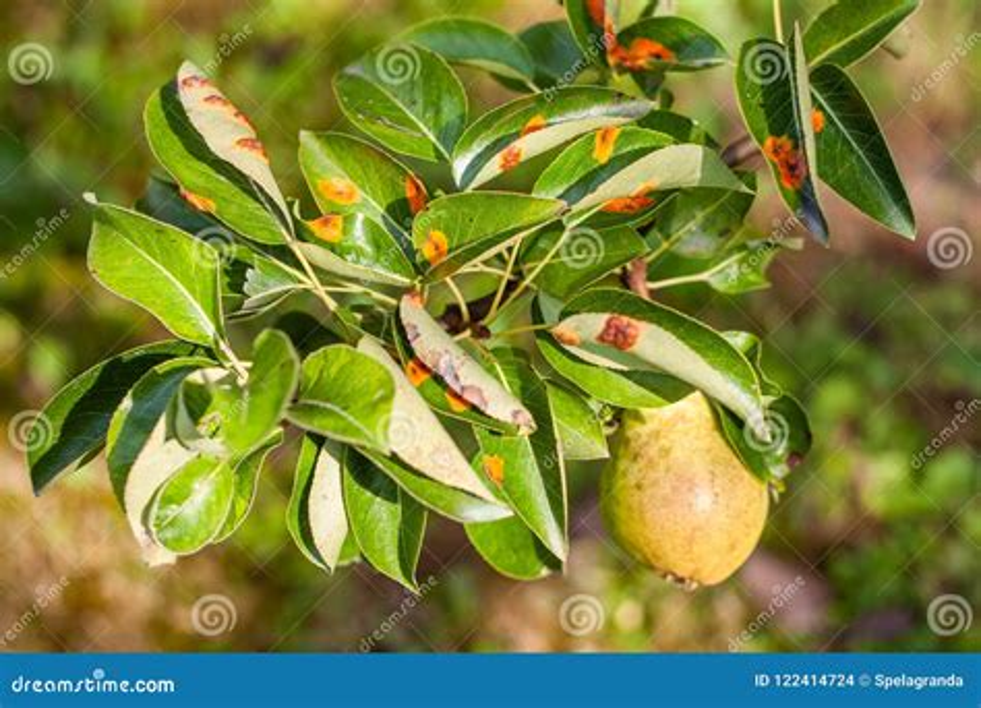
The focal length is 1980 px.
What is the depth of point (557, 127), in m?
0.643
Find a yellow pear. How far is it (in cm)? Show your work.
Pixel: (681, 493)
Endpoints: (640, 410), (723, 578)
Span in the image = sqrt((723 - 640)^2 + (578 - 410)^2) = 187 px
Physical span ≈ 6.9 cm
Depth = focal length * physical span / span in the image = 1980 * 6.9 / 187 = 73.1 cm
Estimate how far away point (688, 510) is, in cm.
72.9
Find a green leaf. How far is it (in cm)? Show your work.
Pixel: (661, 346)
Endpoints: (568, 307), (760, 392)
Span in the image = sqrt((760 - 568)^2 + (392 - 307)^2) = 210 px
Physical span ≈ 6.8 cm
Depth = focal length * physical span / span in the image = 1980 * 6.8 / 210 = 64.1 cm
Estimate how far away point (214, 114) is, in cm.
63.4
